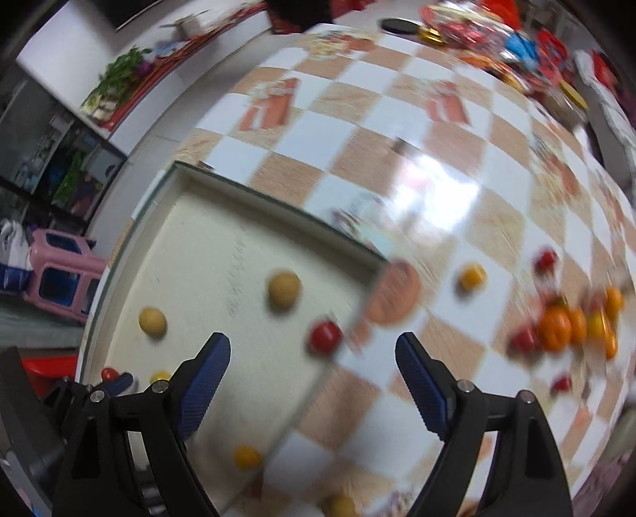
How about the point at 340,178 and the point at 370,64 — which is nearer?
the point at 340,178

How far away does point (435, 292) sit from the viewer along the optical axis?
167 millimetres

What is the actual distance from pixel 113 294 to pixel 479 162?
38.7cm

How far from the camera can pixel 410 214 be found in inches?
7.18

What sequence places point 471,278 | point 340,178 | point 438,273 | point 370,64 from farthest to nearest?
point 370,64 → point 340,178 → point 438,273 → point 471,278

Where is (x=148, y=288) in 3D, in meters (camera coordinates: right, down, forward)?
(-0.159, 0.017, 0.200)

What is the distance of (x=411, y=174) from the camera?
0.622 feet

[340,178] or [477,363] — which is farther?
[340,178]

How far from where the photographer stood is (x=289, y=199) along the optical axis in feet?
0.66

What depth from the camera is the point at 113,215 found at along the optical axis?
98.8 centimetres

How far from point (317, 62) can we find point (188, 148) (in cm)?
20.4

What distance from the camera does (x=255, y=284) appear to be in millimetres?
184

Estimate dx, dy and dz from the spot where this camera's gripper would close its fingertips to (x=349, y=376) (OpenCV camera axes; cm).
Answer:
(2.6, 3.9, 3.5)

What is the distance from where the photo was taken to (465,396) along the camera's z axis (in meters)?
0.06

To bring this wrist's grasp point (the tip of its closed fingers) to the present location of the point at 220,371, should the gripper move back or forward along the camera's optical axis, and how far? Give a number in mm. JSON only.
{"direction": "back", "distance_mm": 31}

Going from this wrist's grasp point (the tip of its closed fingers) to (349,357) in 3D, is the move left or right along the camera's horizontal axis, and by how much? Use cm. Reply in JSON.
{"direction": "right", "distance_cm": 2.6}

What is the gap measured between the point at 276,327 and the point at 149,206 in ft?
0.53

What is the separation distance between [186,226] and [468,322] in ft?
0.84

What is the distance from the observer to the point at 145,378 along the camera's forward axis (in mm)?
182

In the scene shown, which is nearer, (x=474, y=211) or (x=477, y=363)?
(x=477, y=363)

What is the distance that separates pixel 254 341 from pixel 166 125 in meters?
1.52

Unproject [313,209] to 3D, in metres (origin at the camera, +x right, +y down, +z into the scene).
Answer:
(0.001, -0.051, 0.196)

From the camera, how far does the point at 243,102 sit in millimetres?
234

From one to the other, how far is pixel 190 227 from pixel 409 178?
201 millimetres

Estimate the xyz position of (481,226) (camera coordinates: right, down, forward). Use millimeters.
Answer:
(145, -38, 170)

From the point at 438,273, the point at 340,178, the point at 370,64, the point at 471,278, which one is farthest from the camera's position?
the point at 370,64

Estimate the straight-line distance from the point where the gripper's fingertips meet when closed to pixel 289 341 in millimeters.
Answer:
49
